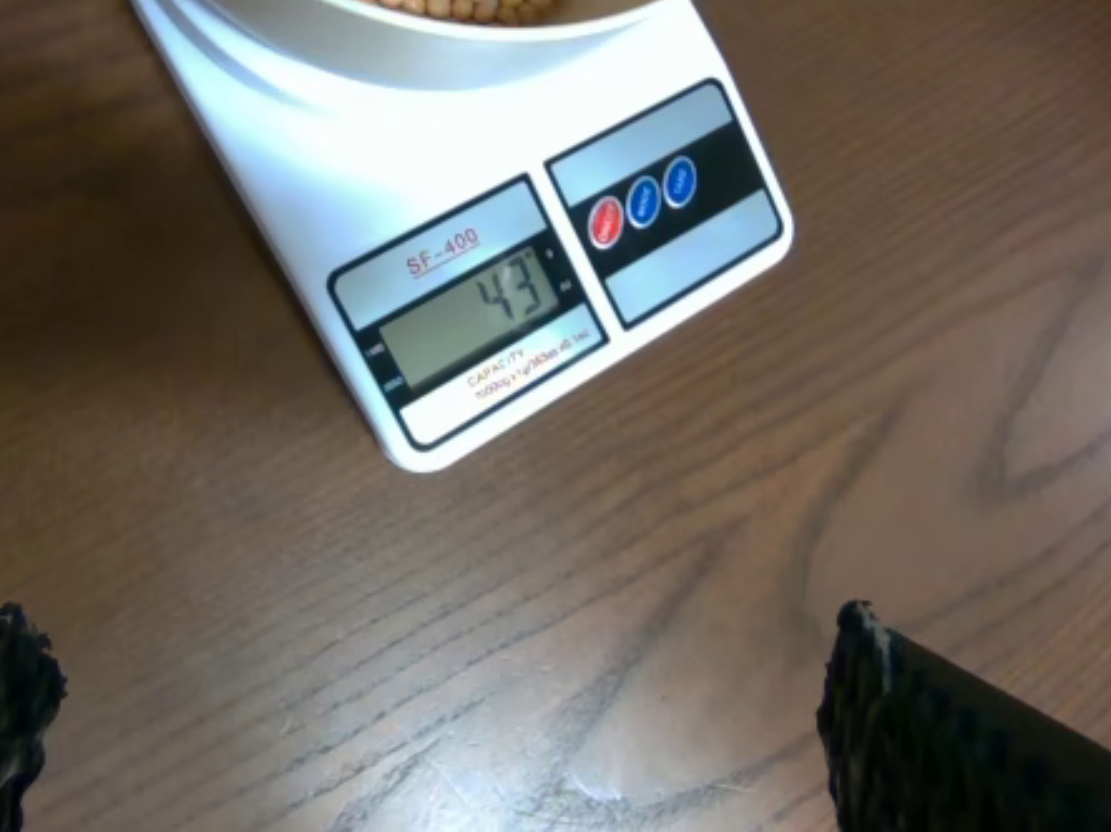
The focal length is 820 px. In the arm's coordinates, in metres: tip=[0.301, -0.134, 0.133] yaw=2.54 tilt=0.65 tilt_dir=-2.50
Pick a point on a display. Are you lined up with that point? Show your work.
Display: at (503, 295)
Where the gripper would land, going straight down: (325, 572)
Offset right in the picture ≈ 0.046 m
Offset up in the picture ≈ 0.078 m
Picture right, in the arm's axes = (cos(yaw), sin(yaw)) = (cos(2.54), sin(2.54)) = (-0.824, 0.566)
Picture up, in the arm's axes = (-sin(yaw), cos(yaw)) = (-0.566, -0.824)
Move = offset right · picture right + offset up · picture up = 0.046 · (-0.824, 0.566) + 0.078 · (-0.566, -0.824) = (-0.082, -0.038) m
Target = tip + move = (0.301, -0.134) + (-0.082, -0.038) = (0.219, -0.172) m
Length of the move = √((-0.082)² + (-0.038)²) = 0.090 m
Lined up (within 0.02 m)? 0.090 ≥ 0.02, so no
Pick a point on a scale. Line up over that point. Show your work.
Scale: at (508, 224)
Where the gripper would land, going straight down: (325, 572)
Offset right in the picture ≈ 0.047 m
Offset up in the picture ≈ 0.098 m
Picture right, in the arm's axes = (cos(yaw), sin(yaw)) = (cos(2.54), sin(2.54)) = (-0.824, 0.566)
Picture up, in the arm's axes = (-sin(yaw), cos(yaw)) = (-0.566, -0.824)
Move = offset right · picture right + offset up · picture up = 0.047 · (-0.824, 0.566) + 0.098 · (-0.566, -0.824) = (-0.094, -0.054) m
Target = tip + move = (0.301, -0.134) + (-0.094, -0.054) = (0.207, -0.188) m
Length of the move = √((-0.094)² + (-0.054)²) = 0.108 m
Already lined up (within 0.02 m)? 0.108 ≥ 0.02, so no
